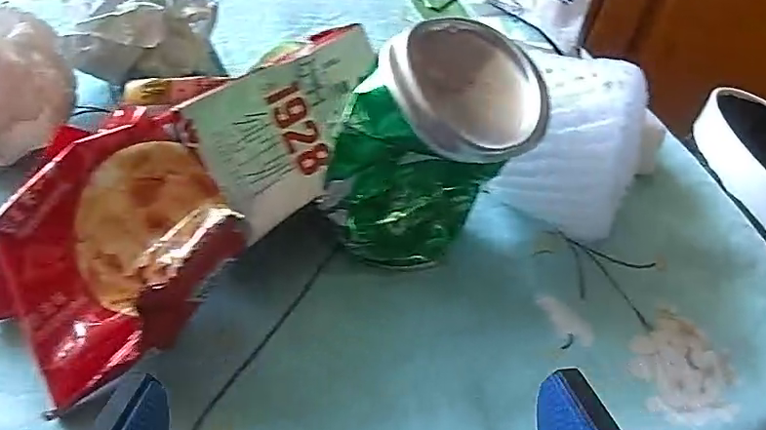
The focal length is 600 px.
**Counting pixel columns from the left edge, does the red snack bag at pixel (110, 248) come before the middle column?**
Yes

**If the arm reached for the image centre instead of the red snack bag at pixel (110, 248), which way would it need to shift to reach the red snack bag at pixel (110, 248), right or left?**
Left

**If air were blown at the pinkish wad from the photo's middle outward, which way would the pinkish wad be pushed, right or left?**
Left

